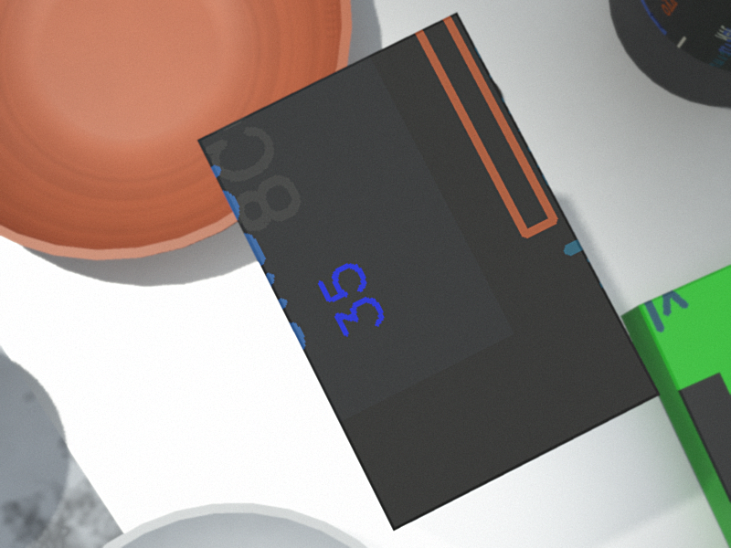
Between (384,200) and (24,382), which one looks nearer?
(384,200)

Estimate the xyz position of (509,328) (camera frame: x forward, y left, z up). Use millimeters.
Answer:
(308, -30, -11)

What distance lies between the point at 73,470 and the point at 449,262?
0.652ft

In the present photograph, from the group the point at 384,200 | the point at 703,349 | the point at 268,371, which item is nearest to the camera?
the point at 384,200

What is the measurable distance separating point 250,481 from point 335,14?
0.147 metres

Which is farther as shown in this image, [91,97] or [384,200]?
[91,97]

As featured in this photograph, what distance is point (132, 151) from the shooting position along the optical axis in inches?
18.58

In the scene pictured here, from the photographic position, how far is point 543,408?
30.6 centimetres

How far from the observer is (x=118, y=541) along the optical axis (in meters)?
0.423

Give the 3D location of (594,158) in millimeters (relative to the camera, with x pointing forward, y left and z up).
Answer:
(475, -74, 37)

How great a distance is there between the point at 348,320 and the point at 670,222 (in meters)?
0.195

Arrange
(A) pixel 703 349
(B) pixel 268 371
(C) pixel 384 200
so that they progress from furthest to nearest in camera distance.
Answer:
(B) pixel 268 371, (A) pixel 703 349, (C) pixel 384 200

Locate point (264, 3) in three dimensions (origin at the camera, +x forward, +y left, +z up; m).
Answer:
(0.474, 0.032, 0.087)

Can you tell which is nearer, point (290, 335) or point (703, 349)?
point (703, 349)

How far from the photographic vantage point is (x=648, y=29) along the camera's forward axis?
44.9 centimetres

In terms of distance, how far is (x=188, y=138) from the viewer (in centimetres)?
47.2

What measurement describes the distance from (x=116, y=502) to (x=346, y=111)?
7.71 inches

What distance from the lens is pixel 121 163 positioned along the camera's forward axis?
0.471 meters

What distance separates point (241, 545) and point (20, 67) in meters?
0.169

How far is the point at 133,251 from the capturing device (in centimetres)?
43.2

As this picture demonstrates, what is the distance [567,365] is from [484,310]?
0.021 metres

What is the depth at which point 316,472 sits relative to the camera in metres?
0.462

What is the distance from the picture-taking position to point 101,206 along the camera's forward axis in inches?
18.20
